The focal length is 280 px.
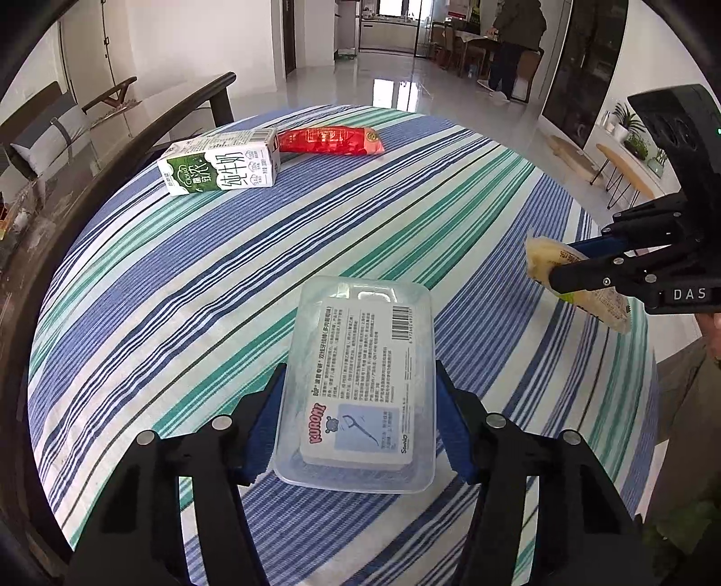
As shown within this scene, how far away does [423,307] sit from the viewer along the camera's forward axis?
0.120 m

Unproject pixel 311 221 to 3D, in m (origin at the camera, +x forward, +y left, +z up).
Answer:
(0.208, 0.038, 0.063)

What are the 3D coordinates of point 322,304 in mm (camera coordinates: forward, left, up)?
(118, 16, -1)

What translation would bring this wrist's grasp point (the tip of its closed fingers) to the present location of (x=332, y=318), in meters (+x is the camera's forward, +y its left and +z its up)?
(-0.016, 0.011, 0.028)

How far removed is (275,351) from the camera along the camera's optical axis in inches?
5.92

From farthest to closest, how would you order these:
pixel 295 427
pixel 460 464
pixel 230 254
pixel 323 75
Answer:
pixel 323 75
pixel 230 254
pixel 295 427
pixel 460 464

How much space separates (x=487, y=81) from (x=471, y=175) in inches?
162.39

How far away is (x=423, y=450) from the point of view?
0.088 m

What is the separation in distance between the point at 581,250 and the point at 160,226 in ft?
1.132

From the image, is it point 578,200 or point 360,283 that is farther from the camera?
point 578,200

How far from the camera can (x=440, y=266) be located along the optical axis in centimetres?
18.9

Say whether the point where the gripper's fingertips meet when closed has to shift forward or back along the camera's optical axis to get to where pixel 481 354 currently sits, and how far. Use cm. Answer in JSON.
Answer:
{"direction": "forward", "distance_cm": 2.3}

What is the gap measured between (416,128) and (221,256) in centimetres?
31.4

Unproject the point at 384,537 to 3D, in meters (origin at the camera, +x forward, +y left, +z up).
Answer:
(0.098, -0.012, -0.114)

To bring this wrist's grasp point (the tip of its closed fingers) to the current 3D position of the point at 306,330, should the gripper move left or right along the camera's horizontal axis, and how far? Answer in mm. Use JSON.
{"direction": "left", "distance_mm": 22}

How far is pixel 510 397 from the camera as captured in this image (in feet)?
0.453

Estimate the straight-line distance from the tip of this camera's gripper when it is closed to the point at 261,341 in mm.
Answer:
63

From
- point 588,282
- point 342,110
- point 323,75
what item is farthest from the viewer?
point 323,75

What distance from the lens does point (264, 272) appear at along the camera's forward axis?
180 millimetres

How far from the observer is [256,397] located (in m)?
0.087

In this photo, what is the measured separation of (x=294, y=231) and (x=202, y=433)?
0.164 m

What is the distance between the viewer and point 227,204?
221mm

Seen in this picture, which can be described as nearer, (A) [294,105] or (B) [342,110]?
(B) [342,110]

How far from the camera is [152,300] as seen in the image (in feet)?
0.535

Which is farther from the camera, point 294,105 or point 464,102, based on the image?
point 464,102

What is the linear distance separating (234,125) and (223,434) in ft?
1.458

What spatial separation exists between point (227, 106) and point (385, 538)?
958mm
